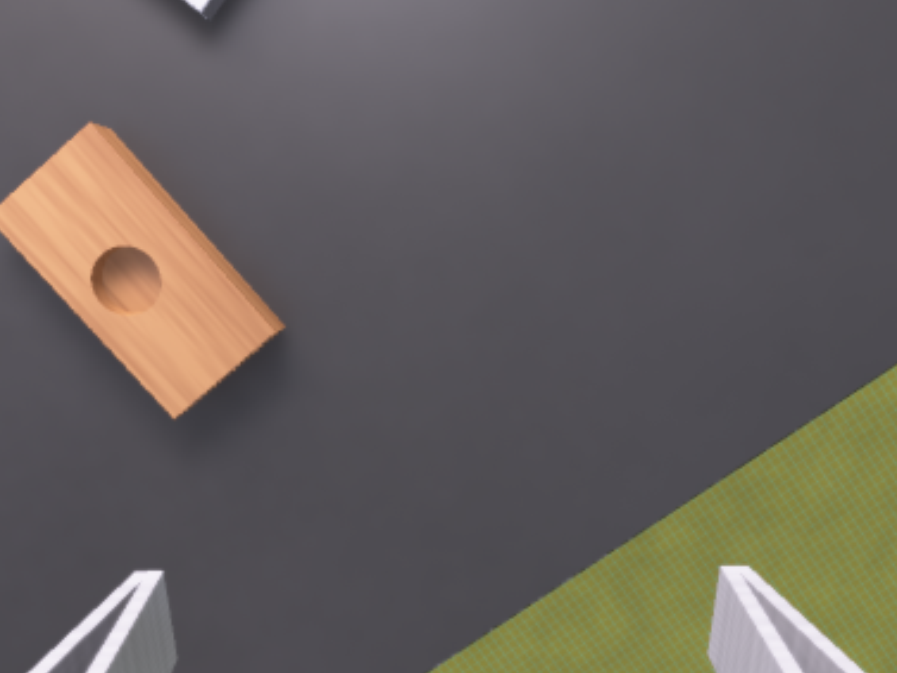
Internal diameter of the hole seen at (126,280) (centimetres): 2.6
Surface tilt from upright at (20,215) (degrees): 90
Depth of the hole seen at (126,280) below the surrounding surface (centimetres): 0.9
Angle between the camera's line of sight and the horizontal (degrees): 82
